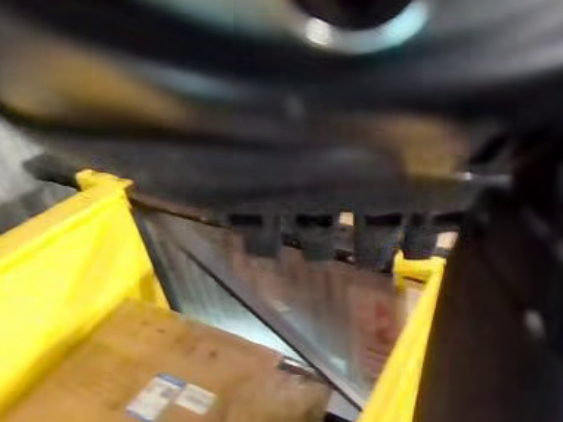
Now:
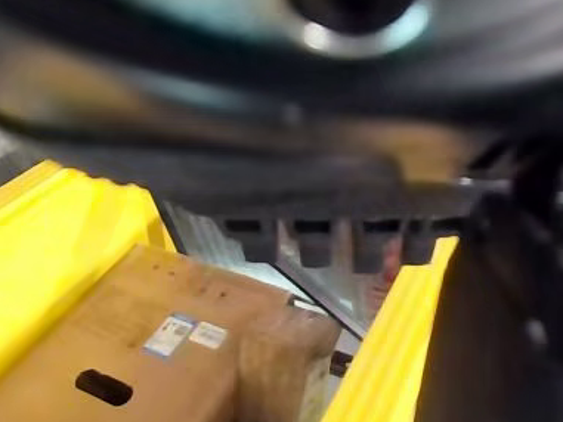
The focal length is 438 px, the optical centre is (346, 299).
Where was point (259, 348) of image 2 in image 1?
[247, 416]
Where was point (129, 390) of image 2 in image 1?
out of view
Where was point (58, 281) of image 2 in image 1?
[43, 336]
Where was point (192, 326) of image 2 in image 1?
[179, 389]
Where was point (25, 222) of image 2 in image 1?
[15, 277]
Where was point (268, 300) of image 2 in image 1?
[258, 362]
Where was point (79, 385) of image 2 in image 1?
out of view
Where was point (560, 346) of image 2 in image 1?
on the gripper
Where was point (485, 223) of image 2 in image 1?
on the gripper
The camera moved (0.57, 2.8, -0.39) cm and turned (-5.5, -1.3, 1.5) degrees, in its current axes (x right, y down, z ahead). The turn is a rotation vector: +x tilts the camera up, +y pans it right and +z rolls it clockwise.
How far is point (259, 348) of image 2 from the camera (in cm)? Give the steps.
Same point in image 1: (247, 416)
Lens distortion: small
With the camera's turn undone = (247, 416) rotated by (5.5, 1.3, -1.5) degrees = (262, 374)
Shift in y = 374 − 348 = 26 px
Pixels from centre = 374 − 299 = 75 px
Depth = (focal length × move down − pixels from centre × move ahead) / shift = (438 × 2.8 − 75 × (-0.39)) / 26 = (1226.4 − (-29.25)) / 26 = 1255.65 / 26 = 48.3 cm
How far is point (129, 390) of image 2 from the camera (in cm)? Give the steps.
Same point in image 1: out of view, so can't triangulate
Estimated depth ≈ 51.9 cm
